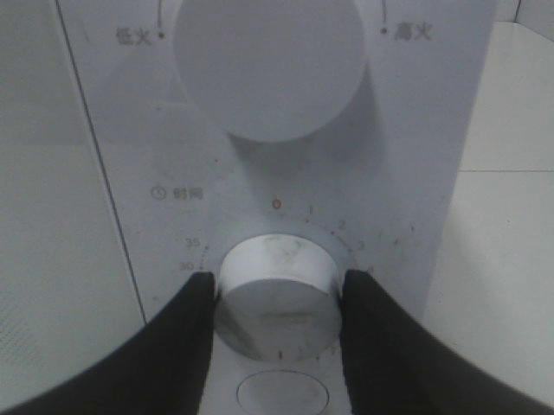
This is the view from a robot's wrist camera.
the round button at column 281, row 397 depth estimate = 0.168 m
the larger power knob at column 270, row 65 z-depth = 0.085 m
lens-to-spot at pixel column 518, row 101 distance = 0.547 m
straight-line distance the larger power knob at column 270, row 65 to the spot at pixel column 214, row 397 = 0.138 m
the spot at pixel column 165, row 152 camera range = 0.114 m
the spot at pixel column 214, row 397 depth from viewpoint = 0.171 m
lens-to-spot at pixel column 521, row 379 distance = 0.223 m
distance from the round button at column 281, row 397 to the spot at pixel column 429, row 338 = 0.102 m
